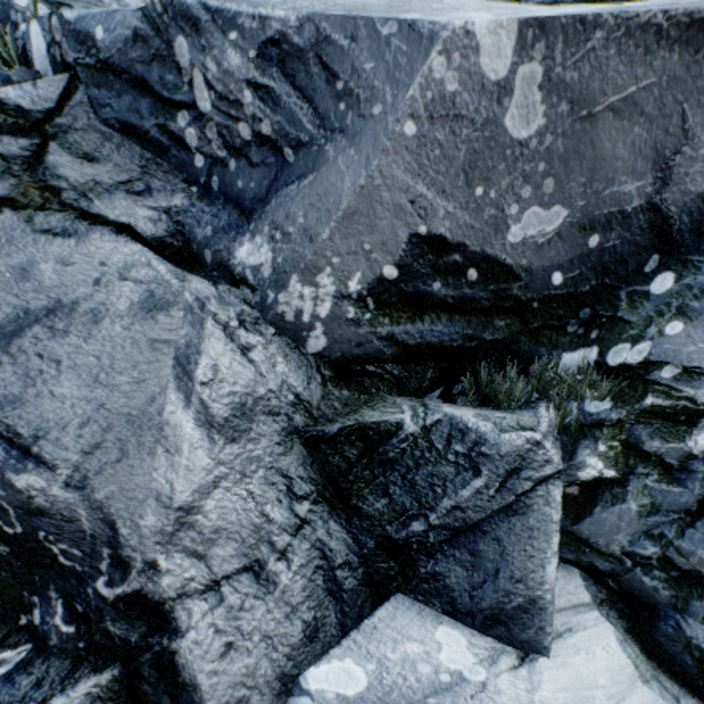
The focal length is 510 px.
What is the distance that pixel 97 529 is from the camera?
2879 millimetres

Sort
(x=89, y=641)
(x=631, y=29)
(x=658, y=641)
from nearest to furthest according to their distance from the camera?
(x=631, y=29) → (x=89, y=641) → (x=658, y=641)

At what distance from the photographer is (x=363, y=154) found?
117 inches

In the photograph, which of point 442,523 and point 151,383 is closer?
point 151,383

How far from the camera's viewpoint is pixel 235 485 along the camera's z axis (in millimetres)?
3142

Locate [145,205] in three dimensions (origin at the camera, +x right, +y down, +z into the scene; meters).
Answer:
(-1.24, -0.87, 3.42)

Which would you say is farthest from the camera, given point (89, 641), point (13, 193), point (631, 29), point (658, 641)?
point (658, 641)

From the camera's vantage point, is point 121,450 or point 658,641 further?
point 658,641

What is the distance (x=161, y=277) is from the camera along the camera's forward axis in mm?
3284

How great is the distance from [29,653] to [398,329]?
10.1ft

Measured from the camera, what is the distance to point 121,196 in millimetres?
3440

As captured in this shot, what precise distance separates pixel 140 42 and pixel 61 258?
1.34 m

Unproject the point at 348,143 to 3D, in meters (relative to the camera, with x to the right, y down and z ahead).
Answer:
(0.01, -1.14, 3.01)

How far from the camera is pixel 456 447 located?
129 inches

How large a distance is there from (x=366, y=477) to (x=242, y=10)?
2785mm

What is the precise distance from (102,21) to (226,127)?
990 millimetres

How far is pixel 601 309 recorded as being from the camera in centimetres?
358

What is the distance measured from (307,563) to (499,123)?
2.92 metres

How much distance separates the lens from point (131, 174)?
3.50 meters

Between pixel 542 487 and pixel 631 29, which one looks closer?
pixel 631 29

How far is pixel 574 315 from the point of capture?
372cm

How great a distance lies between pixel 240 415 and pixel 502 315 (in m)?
1.98

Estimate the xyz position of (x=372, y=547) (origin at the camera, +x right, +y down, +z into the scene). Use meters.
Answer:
(0.15, 1.40, 3.47)
